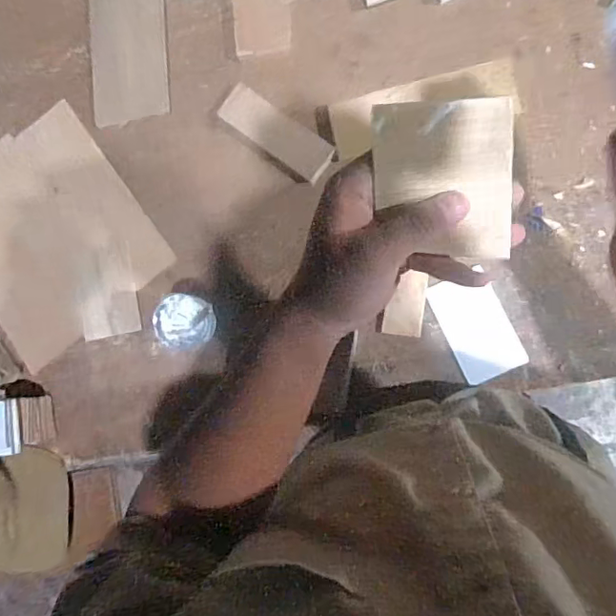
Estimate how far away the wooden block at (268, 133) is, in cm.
69.6
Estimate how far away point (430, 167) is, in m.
0.29
